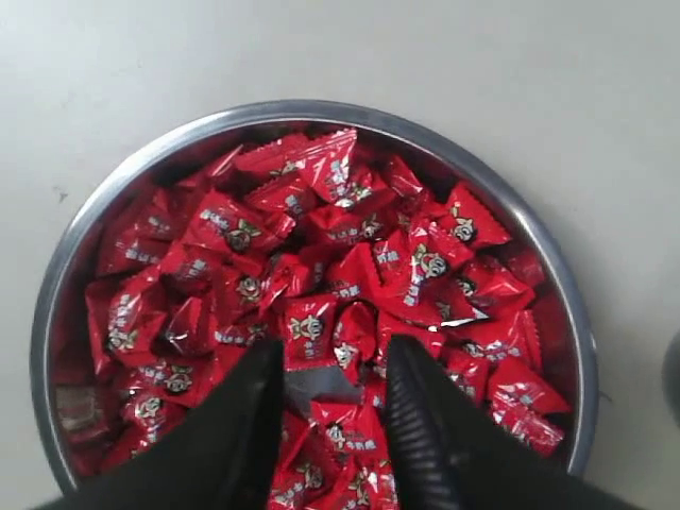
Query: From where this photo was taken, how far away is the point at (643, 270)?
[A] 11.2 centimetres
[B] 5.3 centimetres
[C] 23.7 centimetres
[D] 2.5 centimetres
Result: C
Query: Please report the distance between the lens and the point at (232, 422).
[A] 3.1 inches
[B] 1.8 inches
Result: A
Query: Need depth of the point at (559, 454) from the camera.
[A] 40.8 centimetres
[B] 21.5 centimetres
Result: B
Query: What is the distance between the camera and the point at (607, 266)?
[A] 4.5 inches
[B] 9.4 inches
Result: B
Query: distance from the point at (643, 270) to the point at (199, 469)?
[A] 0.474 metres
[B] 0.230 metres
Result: B
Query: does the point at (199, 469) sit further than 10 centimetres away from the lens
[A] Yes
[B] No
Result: B
